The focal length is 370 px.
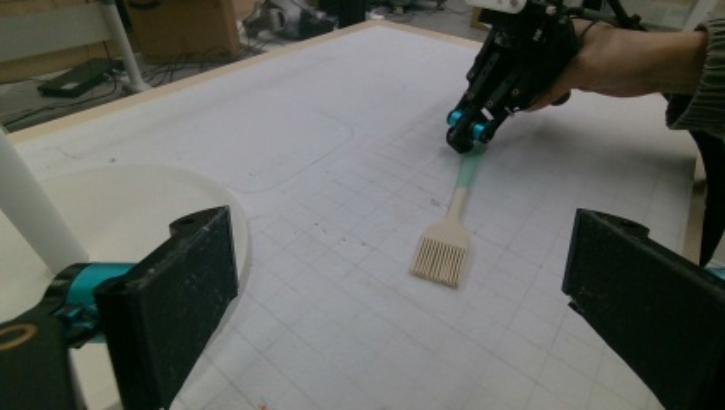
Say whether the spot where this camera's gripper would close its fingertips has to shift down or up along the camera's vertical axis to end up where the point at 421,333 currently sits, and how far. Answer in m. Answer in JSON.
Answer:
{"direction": "down", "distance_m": 0.065}

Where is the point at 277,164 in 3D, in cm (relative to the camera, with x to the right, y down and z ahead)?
(-7.5, -3.5, 32.7)

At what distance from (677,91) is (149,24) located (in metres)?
2.409

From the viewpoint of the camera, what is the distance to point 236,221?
25.6cm

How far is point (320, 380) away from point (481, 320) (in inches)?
3.80

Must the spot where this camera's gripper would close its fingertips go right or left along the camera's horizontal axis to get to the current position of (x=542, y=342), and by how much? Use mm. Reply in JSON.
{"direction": "right", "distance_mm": 90}

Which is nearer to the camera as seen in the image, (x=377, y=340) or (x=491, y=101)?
(x=377, y=340)

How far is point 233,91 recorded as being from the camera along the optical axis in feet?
1.446

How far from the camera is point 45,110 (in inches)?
66.45

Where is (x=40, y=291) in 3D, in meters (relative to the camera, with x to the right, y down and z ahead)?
(-0.180, 0.048, 0.205)

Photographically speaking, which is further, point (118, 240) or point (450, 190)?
point (450, 190)

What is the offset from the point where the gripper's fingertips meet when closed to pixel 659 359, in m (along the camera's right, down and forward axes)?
(0.045, 0.021, -0.045)

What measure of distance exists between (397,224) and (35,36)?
1895 mm

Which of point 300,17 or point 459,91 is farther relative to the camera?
point 300,17

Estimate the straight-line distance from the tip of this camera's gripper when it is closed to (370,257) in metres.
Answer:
0.138

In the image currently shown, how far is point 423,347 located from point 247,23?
2695 mm

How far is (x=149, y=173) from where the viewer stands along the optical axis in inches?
11.53

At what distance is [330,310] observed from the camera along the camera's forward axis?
0.216 meters

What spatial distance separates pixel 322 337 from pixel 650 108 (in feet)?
1.590

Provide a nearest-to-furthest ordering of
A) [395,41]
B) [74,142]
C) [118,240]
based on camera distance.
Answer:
[118,240] → [74,142] → [395,41]

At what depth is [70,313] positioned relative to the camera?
0.062m

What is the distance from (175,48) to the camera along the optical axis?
2.132 meters

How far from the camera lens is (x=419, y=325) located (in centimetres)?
21.0

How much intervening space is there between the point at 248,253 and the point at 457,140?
0.666ft

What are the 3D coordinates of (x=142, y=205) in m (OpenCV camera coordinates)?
(-0.156, 0.001, 0.262)

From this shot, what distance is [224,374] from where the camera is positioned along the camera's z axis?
185 millimetres

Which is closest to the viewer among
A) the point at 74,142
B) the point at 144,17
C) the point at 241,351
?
the point at 241,351
